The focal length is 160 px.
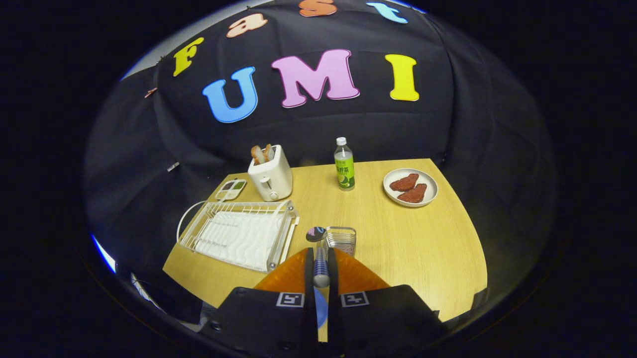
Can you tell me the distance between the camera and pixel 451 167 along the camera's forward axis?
753 millimetres

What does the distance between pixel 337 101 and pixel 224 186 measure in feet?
2.411

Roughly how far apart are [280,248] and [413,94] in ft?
2.872

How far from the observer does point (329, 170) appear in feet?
2.323

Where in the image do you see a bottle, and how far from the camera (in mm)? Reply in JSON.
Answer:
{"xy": [344, 166], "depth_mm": 507}

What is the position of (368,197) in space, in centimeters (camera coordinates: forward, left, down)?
(52.6, -15.1, 4.5)

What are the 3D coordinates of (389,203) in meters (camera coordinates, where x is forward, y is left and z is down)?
(0.479, -0.210, 0.065)

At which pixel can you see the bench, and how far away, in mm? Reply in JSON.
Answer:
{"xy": [408, 238], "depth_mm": 361}

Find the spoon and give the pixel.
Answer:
[319,258]

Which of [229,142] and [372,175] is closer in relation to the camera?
[372,175]

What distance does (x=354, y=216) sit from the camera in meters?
0.471

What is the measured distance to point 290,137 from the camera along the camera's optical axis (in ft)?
2.455

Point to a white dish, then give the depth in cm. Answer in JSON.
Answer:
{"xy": [410, 187], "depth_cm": 49.4}

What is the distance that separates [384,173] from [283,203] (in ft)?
1.330

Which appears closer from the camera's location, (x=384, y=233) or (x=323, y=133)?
(x=384, y=233)

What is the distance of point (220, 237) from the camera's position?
45.7cm

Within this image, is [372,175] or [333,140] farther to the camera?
[333,140]

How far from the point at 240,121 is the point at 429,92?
3.123ft

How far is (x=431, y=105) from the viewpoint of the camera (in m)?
0.575

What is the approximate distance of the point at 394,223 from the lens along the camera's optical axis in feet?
1.363

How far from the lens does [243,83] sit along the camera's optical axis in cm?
54.7
